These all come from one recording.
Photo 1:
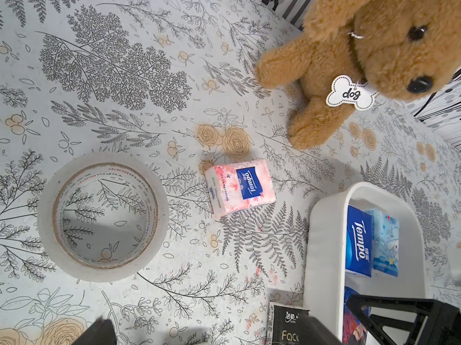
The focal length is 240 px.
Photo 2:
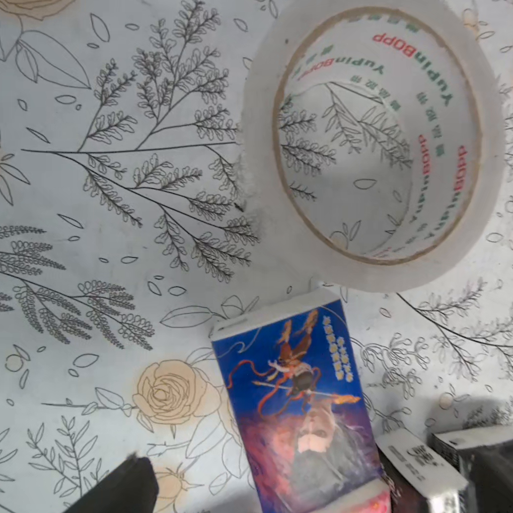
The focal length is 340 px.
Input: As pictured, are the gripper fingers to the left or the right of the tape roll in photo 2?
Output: left
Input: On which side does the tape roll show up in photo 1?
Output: left
